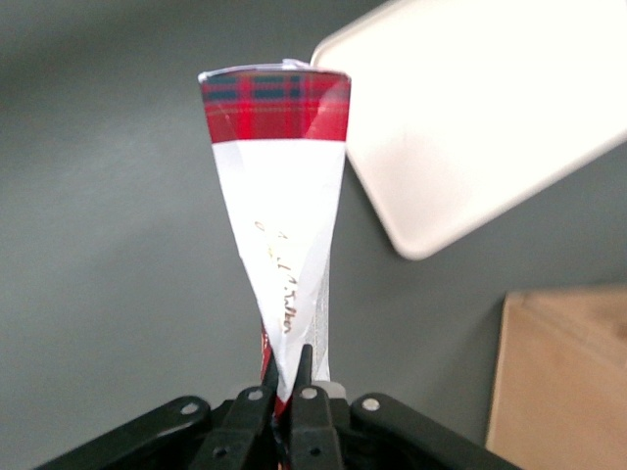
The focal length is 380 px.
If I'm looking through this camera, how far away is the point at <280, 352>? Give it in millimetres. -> 124 mm
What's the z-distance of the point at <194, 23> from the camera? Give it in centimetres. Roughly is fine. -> 37 cm
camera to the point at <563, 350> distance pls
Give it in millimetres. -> 406 mm
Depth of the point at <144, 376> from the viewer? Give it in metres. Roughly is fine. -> 0.46 m
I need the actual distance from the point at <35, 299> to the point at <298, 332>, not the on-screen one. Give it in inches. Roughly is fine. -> 16 in
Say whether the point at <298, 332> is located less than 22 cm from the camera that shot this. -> Yes
